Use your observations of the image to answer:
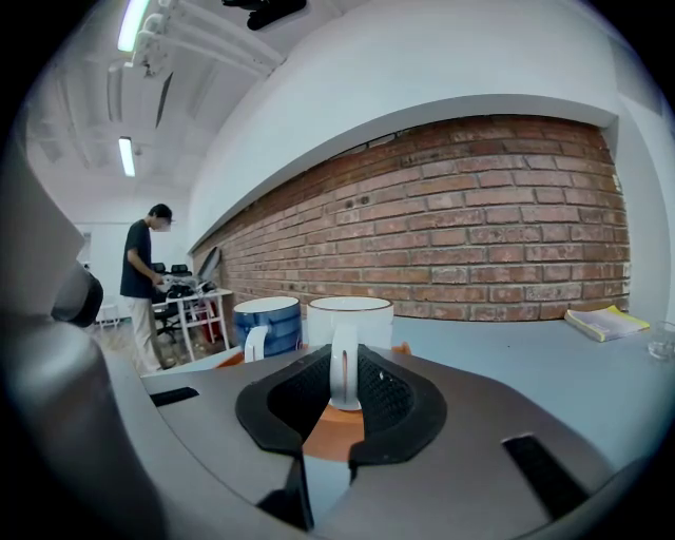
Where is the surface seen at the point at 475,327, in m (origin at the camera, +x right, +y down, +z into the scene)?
(0.372, 0.168, 0.363)

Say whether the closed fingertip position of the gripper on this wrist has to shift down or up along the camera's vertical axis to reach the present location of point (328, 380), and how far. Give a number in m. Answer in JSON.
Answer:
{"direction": "down", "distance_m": 0.022}

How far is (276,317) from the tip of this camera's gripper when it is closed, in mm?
68

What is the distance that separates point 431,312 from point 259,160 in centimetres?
112.3

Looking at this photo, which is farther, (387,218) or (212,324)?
(212,324)

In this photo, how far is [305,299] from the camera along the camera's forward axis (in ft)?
2.542

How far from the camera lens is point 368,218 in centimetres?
57.5

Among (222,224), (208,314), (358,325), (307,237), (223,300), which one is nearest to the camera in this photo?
(358,325)

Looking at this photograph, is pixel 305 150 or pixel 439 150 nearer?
pixel 439 150

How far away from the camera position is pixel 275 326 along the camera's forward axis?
141mm

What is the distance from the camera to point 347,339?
0.102 metres

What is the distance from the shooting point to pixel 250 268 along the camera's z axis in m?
1.097

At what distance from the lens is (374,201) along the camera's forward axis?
55.7 cm

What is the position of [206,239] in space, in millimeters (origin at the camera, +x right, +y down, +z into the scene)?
(-2067, -427, 1949)

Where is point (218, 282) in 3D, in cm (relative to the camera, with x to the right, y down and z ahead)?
(-147.6, 16.3, 160.6)

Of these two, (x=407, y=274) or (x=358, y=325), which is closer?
(x=358, y=325)

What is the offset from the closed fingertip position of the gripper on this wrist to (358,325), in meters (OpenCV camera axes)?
(0.017, -0.011, 0.007)

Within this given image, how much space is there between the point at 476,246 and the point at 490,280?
109 mm

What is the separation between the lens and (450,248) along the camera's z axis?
0.430 m

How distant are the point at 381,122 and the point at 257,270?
106.9 cm

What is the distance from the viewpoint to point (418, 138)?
447 millimetres

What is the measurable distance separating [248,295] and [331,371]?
1.293 metres

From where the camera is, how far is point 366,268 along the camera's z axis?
58.9 cm

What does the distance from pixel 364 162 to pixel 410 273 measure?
46.3cm

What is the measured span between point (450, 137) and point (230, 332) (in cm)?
227.9

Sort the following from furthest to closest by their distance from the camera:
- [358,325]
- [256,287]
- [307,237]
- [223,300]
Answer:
1. [223,300]
2. [256,287]
3. [307,237]
4. [358,325]

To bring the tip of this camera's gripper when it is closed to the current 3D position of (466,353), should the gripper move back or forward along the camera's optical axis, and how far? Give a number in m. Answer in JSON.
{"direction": "forward", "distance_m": 0.157}
